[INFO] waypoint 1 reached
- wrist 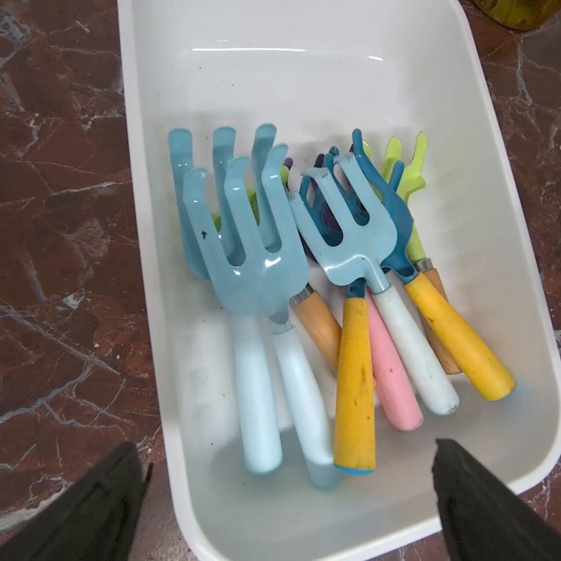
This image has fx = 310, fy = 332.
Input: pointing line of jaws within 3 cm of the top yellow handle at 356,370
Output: No.
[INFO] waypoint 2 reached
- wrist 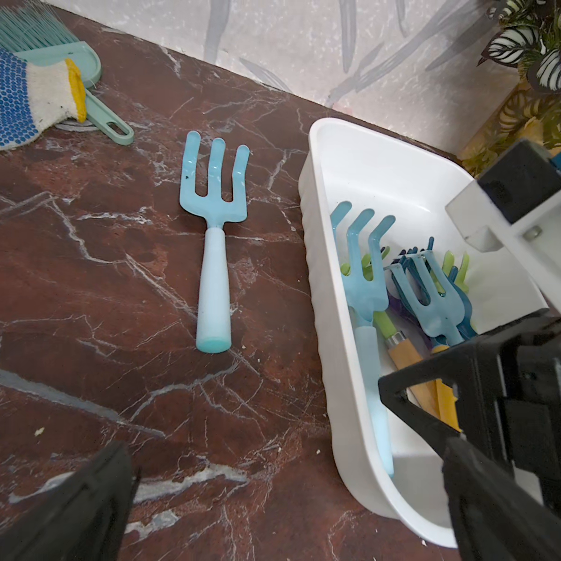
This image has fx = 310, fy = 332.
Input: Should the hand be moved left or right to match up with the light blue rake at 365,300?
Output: Right.
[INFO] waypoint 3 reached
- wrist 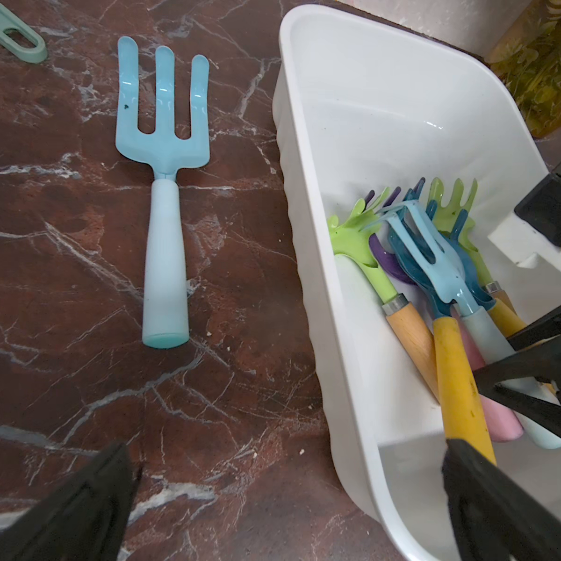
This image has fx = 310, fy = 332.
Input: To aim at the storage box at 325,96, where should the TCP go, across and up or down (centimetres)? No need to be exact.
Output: 4 cm right, 10 cm up.
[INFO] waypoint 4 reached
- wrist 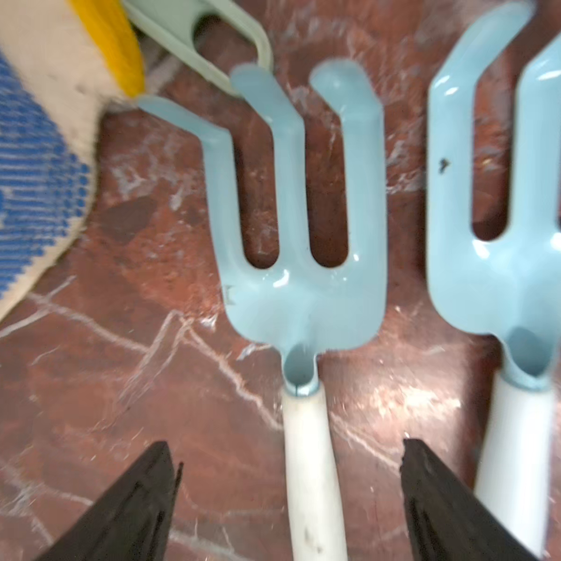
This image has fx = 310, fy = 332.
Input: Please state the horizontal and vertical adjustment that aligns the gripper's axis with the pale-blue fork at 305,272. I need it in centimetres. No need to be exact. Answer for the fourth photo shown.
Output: 1 cm right, 4 cm up.
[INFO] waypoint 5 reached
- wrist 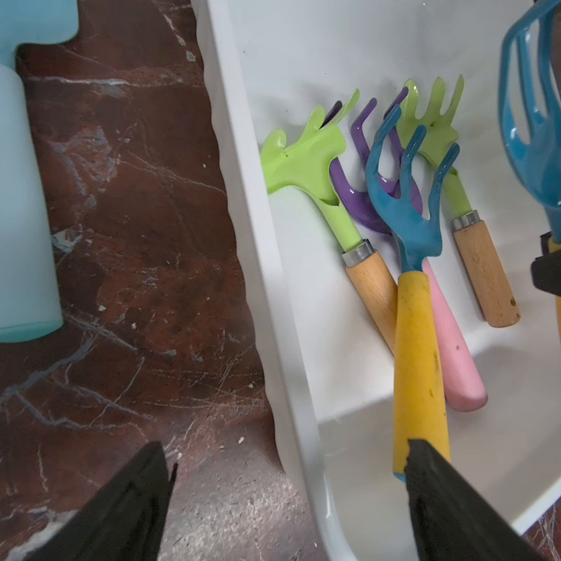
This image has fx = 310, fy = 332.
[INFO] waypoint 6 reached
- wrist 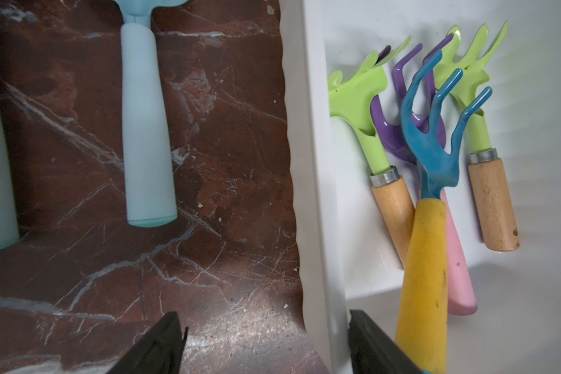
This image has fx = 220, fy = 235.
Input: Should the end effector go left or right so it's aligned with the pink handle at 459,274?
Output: Right.
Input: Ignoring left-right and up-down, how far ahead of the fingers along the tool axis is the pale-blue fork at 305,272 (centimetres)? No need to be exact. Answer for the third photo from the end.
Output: Around 4 cm.
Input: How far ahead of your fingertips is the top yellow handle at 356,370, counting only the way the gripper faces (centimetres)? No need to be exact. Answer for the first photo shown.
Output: Around 9 cm.
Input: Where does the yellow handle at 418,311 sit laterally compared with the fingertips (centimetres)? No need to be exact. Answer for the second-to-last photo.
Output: 7 cm right.
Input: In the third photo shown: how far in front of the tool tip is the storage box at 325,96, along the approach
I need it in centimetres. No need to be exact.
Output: Around 28 cm.
